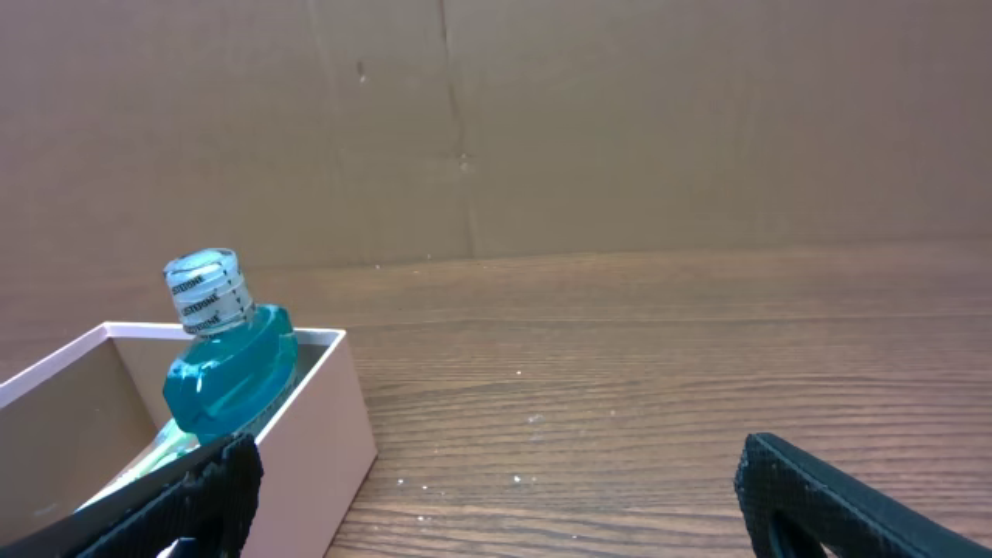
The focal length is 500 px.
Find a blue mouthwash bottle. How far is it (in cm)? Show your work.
Pixel: (233, 378)
Edges: (191, 345), (297, 346)
Apparent span = √((297 - 191)² + (346 - 345)²) = 106 px
Real span ≈ 5.3 cm
Depth = focal length · real span / apparent span = 500 · 5.3 / 106 = 25.0 cm
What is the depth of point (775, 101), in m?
0.527
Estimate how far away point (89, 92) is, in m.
0.594
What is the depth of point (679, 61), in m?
0.520
